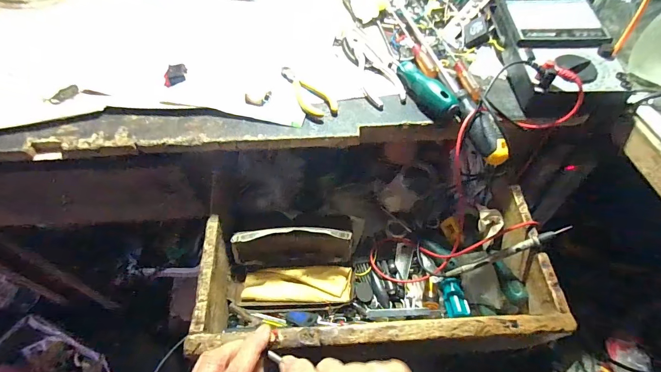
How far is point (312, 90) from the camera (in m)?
0.42
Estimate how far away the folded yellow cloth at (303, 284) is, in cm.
46.9
